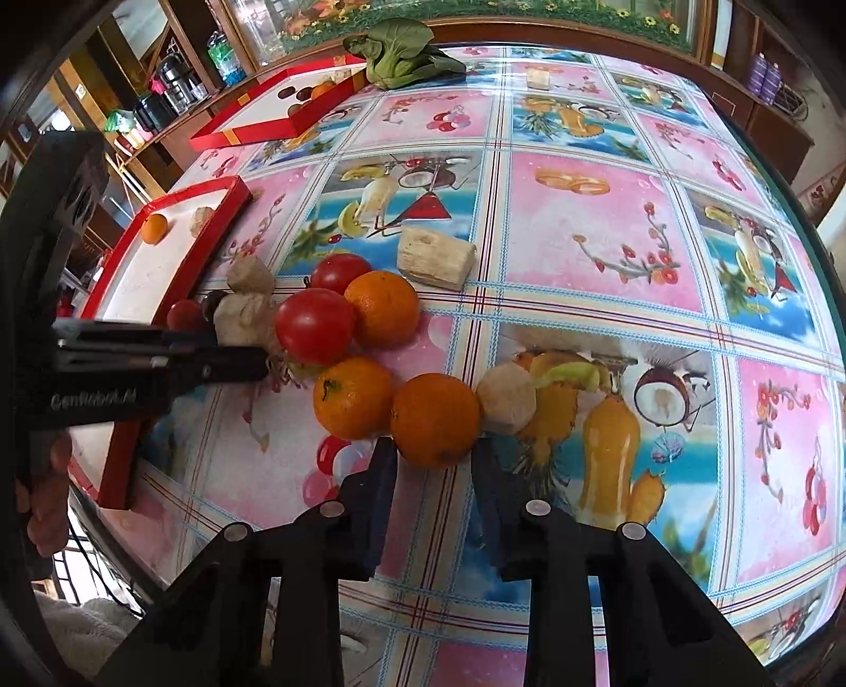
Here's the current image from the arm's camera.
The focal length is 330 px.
<question>Which way does the red-rimmed tray at (236, 130) travel if it's shoved outward, away from the photo's middle, right or left?</question>
<answer>left</answer>
<question>Ignoring the half of the frame that the part of the red-rimmed tray at (236, 130) is in, which half remains to look at, right or left?</question>
<answer>right</answer>
